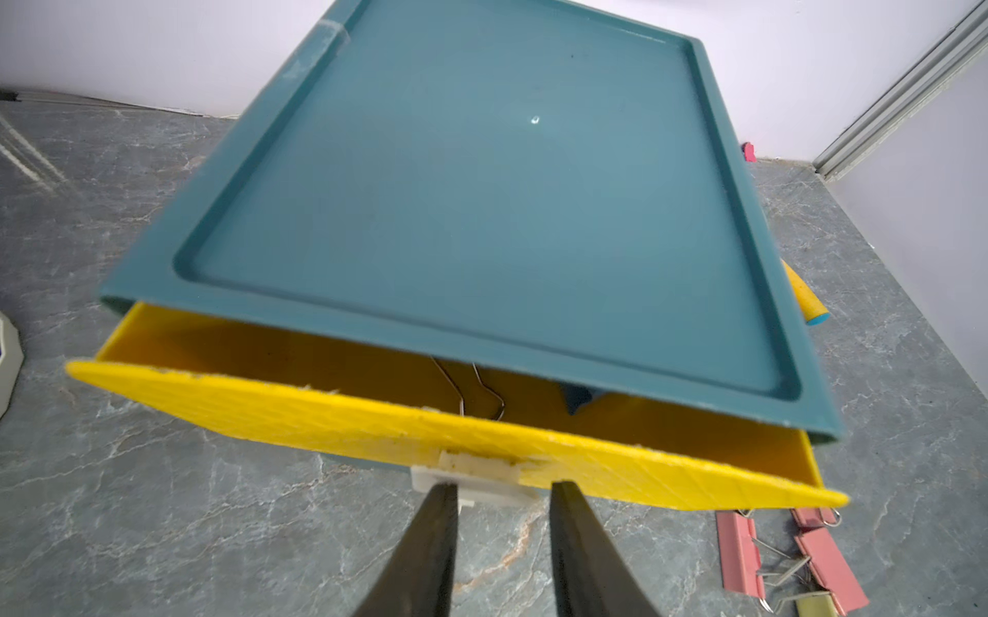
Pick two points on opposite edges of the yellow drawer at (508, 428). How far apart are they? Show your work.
Real size ≈ 16.7 cm
Edges: (97, 353), (824, 487)
Apparent size = √((824 − 97)² + (487 − 353)²) = 739 px
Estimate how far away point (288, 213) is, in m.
0.095
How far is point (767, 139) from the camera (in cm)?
57.2
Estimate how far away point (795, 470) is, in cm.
9.1
